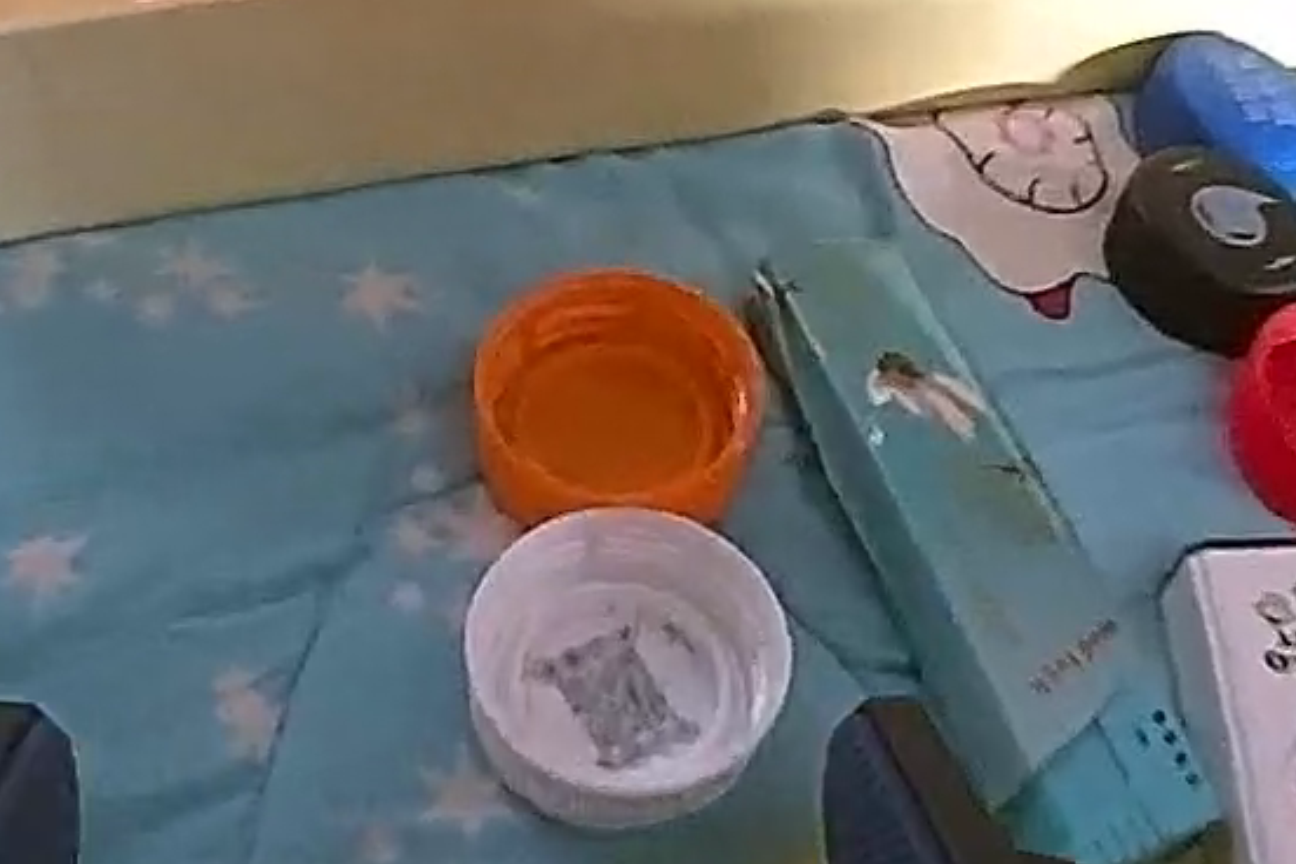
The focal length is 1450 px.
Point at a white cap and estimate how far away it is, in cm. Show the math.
Position in the image: (630, 658)
Edges: (467, 688), (795, 649)
Size in pixels = √((795 - 467)² + (688 - 649)²) = 330 px
Physical size ≈ 3.1 cm
Depth = focal length · physical size / size in pixels = 1450 · 3.1 / 330 = 13.6 cm
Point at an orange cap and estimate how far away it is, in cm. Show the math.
Position in the image: (613, 388)
Edges: (470, 397), (766, 397)
Size in pixels = 766 - 470 = 296 px
Physical size ≈ 3.1 cm
Depth = focal length · physical size / size in pixels = 1450 · 3.1 / 296 = 15.2 cm
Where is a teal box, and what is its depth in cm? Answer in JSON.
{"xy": [966, 552], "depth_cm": 14.1}
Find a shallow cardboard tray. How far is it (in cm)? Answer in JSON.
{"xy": [712, 85], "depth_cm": 18.6}
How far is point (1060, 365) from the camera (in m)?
0.170
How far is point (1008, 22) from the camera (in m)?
0.189
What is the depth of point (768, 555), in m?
0.151
